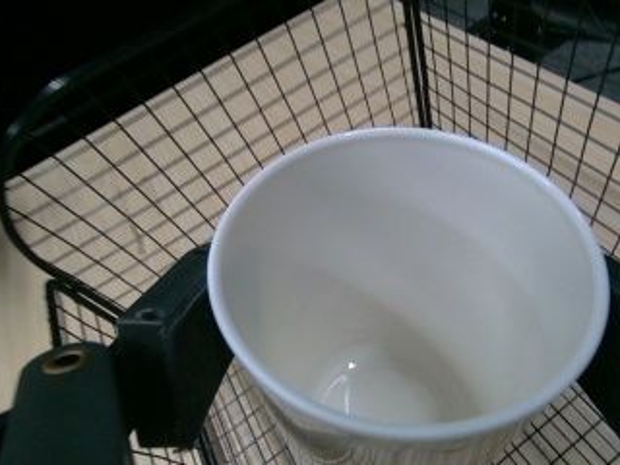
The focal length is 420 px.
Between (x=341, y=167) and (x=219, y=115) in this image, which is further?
(x=219, y=115)

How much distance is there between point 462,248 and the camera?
9.4 cm

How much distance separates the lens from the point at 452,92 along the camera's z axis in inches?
12.69

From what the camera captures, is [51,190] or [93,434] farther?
[51,190]

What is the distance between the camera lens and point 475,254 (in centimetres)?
9.2

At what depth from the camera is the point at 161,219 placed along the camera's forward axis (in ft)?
1.15

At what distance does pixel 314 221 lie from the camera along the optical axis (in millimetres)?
92

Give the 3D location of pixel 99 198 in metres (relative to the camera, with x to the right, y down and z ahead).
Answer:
(-0.185, -0.030, 0.391)

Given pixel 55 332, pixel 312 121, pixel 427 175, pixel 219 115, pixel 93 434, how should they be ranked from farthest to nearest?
pixel 219 115 > pixel 312 121 > pixel 55 332 > pixel 427 175 > pixel 93 434

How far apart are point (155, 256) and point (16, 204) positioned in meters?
0.19

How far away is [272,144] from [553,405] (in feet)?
0.91

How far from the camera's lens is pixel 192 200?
0.35m

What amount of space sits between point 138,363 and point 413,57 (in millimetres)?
193

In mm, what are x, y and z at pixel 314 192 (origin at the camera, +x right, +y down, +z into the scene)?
(1, -8, 88)

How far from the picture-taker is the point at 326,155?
84mm

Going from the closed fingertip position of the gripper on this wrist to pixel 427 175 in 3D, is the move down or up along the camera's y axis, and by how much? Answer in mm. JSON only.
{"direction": "up", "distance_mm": 18}

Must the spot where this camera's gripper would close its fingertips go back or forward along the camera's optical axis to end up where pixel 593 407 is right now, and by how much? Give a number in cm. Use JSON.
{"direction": "forward", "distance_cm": 7.1}

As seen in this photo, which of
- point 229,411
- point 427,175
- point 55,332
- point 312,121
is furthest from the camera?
point 312,121

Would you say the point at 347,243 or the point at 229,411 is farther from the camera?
the point at 229,411

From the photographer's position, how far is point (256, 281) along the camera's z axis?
85mm

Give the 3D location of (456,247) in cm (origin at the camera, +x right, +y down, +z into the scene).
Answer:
(3.4, 0.3, 9.5)

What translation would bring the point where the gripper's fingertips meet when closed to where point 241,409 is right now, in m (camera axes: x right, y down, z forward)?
(-0.057, 0.092, 0.126)

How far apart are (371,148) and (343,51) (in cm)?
36.5

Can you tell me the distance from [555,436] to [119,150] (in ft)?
1.38

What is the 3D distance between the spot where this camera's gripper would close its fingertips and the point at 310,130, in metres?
0.25

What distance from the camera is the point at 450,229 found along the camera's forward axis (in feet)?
0.30
